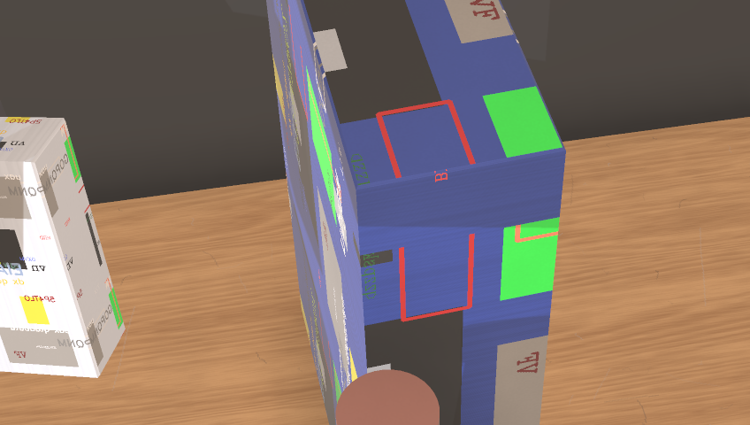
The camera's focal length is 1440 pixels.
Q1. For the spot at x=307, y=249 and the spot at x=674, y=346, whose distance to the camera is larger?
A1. The spot at x=674, y=346

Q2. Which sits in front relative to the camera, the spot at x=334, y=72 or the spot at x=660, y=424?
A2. The spot at x=334, y=72

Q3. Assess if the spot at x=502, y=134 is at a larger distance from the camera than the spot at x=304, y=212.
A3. No

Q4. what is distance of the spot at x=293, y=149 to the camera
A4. 58.4 cm

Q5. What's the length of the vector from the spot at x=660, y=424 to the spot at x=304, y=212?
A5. 21.3 cm

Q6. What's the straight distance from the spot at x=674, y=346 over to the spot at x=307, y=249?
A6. 20.8 cm

